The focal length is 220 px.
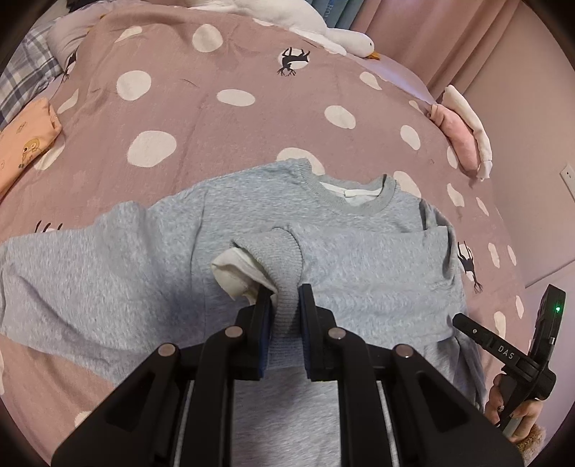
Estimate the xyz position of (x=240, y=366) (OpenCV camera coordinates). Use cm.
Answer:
(-1.5, 4.2, 6.5)

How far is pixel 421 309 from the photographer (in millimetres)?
169

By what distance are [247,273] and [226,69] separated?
39.1 cm

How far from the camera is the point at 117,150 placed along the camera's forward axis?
19.3 cm

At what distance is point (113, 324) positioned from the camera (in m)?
0.120

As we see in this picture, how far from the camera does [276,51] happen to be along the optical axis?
0.339 meters

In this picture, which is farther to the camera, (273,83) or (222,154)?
(273,83)

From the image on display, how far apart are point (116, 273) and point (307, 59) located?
1.610 ft

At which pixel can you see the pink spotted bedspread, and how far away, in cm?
[215, 119], 26.5 cm

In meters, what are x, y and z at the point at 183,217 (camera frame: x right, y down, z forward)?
(-0.086, -0.018, 0.176)

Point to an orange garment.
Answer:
[25,140]

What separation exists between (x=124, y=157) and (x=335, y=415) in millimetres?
328

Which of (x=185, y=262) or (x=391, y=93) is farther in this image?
(x=391, y=93)

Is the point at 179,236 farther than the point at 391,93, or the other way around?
the point at 391,93

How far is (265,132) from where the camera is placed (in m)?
0.282

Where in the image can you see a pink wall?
(531,125)

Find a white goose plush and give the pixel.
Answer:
[308, 21]

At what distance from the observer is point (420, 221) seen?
288mm

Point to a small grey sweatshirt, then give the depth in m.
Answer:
(151, 259), 0.136 m

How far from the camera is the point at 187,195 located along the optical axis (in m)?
0.190

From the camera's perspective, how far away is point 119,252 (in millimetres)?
128

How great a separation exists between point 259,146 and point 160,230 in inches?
6.47
